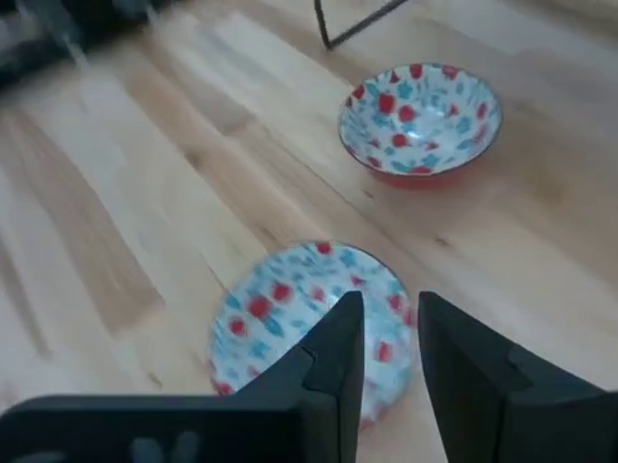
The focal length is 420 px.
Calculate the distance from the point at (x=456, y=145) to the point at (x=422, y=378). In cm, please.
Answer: A straight line from the point at (x=456, y=145) to the point at (x=422, y=378) would be 18.8 centimetres long.
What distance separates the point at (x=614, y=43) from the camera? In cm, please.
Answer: The depth of the point at (x=614, y=43) is 37.4 centimetres.
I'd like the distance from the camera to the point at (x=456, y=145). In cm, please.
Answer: The camera sees the point at (x=456, y=145) at a depth of 33.6 centimetres.
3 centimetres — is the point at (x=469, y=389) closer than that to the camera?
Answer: no
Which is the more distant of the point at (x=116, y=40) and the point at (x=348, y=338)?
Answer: Of the pair the point at (x=116, y=40) and the point at (x=348, y=338), the one farther out is the point at (x=116, y=40).
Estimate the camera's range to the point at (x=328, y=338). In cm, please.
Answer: From where the picture was taken, the point at (x=328, y=338) is about 7.7 centimetres away.
